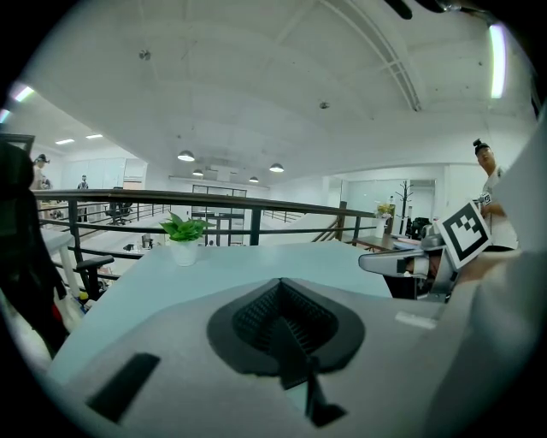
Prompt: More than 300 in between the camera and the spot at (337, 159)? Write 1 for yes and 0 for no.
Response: 0

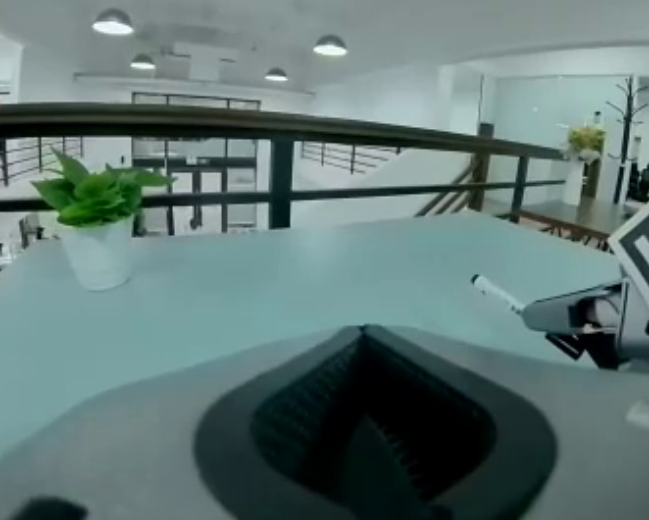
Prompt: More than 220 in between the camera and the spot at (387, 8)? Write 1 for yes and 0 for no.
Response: 0

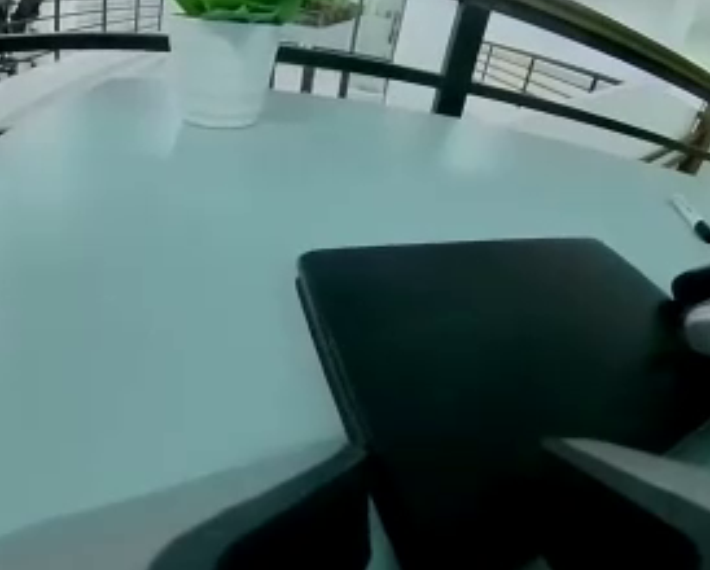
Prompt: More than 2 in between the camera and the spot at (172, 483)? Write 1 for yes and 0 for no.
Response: 1

